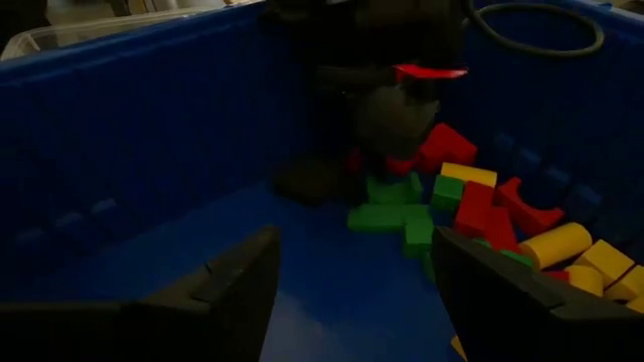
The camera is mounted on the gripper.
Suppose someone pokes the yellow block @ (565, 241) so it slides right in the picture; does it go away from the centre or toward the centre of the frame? away from the centre
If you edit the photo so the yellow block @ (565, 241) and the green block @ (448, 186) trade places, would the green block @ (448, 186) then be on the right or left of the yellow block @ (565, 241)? right
